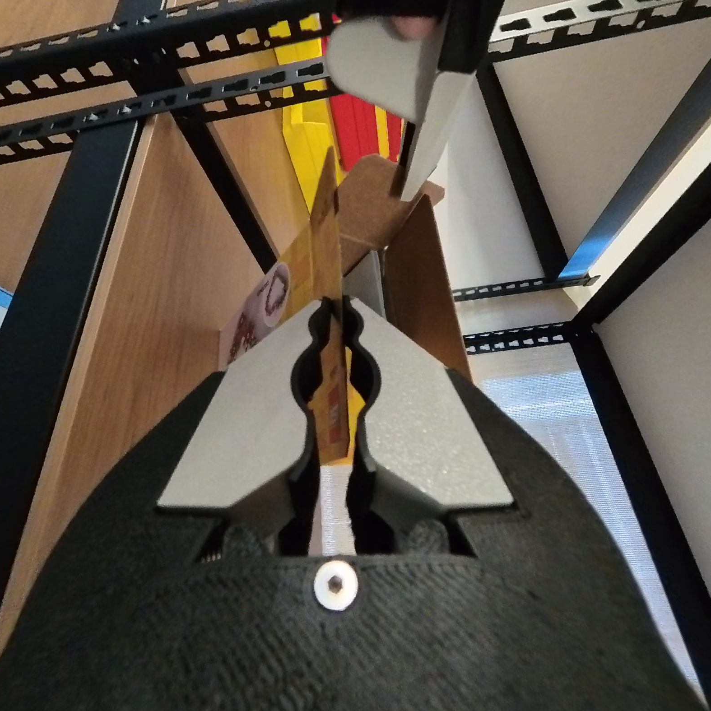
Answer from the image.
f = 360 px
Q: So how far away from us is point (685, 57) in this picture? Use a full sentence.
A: The distance from the camera to point (685, 57) comes out to 0.445 meters.
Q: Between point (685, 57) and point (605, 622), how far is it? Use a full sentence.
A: From point (605, 622) to point (685, 57) it is 0.682 meters.
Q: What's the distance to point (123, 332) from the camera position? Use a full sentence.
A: Measured from the camera, point (123, 332) is 0.222 meters away.
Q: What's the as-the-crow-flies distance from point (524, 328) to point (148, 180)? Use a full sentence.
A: Between point (524, 328) and point (148, 180), the distance is 0.734 meters.
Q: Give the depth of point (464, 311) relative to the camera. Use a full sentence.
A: From the lens, point (464, 311) is about 0.845 meters away.
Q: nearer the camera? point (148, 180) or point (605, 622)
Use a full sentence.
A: Point (148, 180) and point (605, 622) differ in depth, and the closer of them is point (605, 622).
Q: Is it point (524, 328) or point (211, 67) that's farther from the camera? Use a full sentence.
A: Between point (524, 328) and point (211, 67), the one lying at greater depth is point (524, 328).
